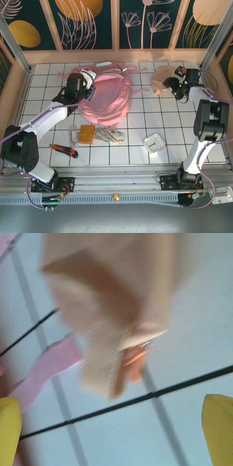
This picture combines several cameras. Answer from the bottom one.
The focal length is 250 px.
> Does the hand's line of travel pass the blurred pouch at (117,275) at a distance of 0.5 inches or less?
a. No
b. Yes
a
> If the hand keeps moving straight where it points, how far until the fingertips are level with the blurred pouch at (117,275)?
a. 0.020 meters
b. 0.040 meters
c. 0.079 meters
c
